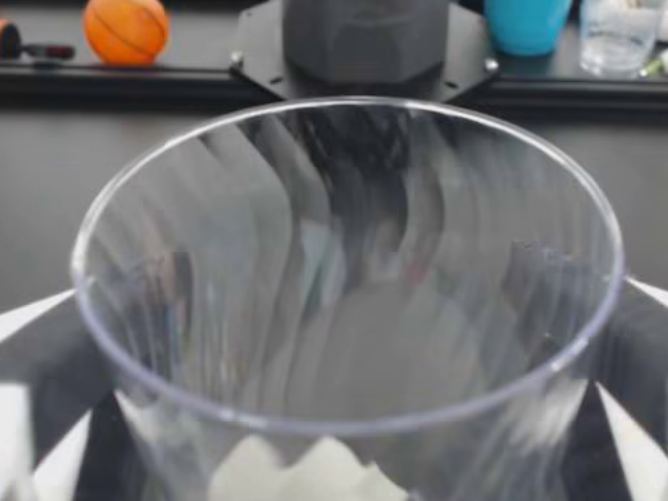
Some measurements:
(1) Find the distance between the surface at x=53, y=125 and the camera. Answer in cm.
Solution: Around 60.6 centimeters.
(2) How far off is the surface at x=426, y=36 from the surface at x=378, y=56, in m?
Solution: approx 0.038 meters
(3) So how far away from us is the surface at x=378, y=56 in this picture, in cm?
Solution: I'd say 59.3 centimeters.
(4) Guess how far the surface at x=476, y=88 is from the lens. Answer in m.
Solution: 0.609 meters, roughly.
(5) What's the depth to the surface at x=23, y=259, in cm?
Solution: Roughly 50.3 centimeters from the viewpoint.
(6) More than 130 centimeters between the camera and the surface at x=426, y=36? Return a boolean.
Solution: false
